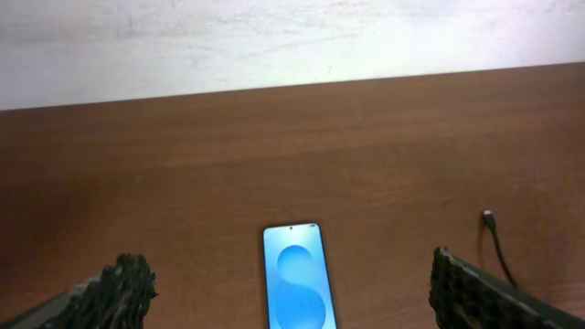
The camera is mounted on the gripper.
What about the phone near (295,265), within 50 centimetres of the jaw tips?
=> yep
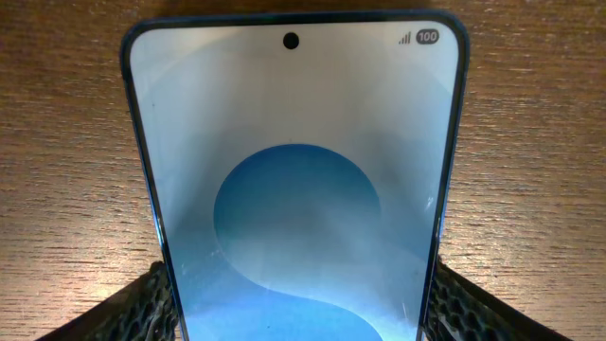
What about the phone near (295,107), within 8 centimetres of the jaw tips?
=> yep
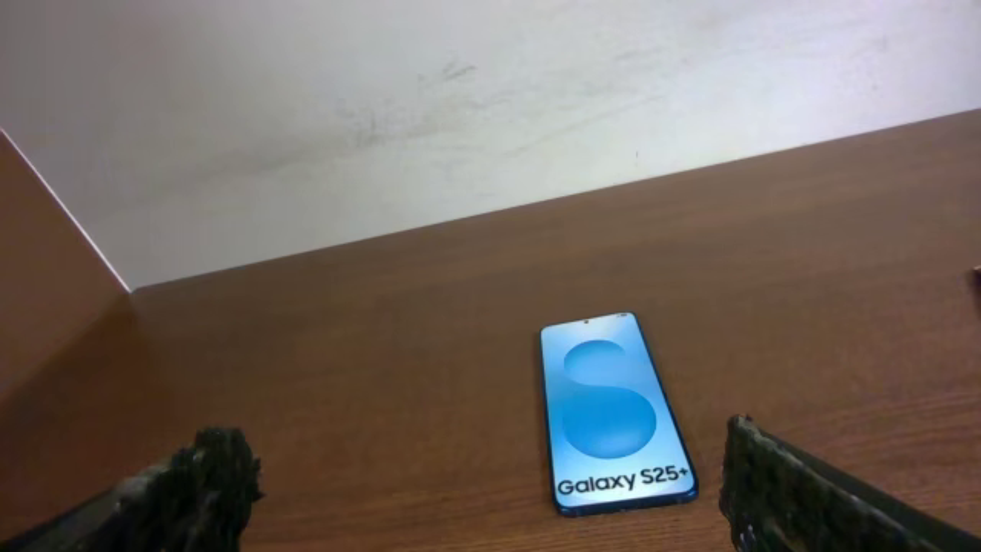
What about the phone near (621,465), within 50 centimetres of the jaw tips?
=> yep
